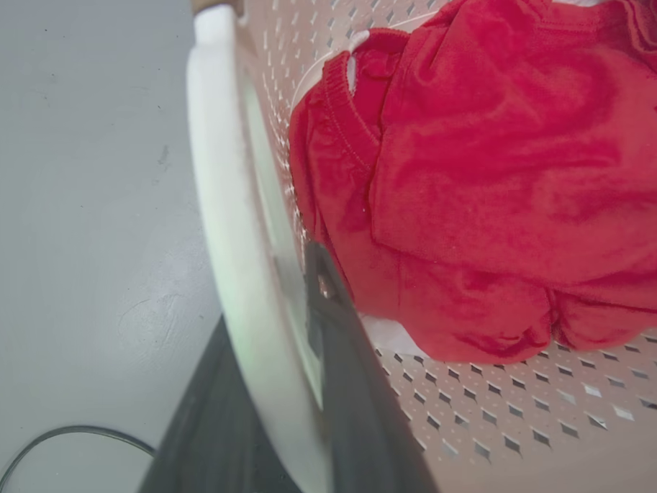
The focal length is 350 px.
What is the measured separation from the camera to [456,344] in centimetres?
22.4

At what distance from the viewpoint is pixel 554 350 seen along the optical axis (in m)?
0.218

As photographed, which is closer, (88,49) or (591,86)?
(591,86)

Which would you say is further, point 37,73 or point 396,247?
point 37,73

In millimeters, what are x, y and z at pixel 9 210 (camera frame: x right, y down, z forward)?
(-328, -36, 329)

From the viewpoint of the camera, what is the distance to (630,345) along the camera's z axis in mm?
210

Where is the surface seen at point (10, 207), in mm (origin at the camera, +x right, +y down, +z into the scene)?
(-327, -39, 328)

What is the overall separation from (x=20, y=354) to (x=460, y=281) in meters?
0.416

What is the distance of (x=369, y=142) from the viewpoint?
0.209m

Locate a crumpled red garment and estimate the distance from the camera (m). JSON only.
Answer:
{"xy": [524, 178], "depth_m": 0.197}

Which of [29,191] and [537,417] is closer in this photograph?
[537,417]

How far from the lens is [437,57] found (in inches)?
7.90

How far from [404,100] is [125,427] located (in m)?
0.391

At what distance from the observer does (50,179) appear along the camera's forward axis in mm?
326

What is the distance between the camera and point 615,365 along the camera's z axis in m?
0.203

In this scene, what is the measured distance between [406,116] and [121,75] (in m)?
0.288

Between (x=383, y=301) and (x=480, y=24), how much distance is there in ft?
0.558

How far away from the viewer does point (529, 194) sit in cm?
19.6
